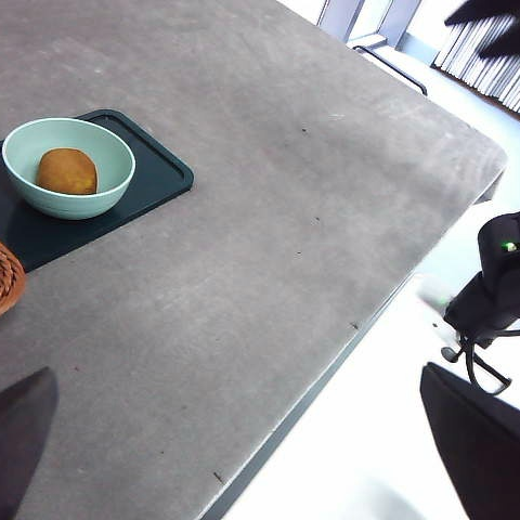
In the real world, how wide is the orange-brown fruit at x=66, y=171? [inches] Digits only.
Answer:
2.1
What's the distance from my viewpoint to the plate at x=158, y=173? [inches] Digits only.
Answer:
23.1
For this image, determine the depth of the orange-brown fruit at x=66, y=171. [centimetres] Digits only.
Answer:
47.4
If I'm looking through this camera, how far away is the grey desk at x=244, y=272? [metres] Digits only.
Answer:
0.525
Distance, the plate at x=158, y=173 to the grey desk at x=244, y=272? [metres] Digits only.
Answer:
0.166
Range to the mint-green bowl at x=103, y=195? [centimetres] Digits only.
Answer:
46.5
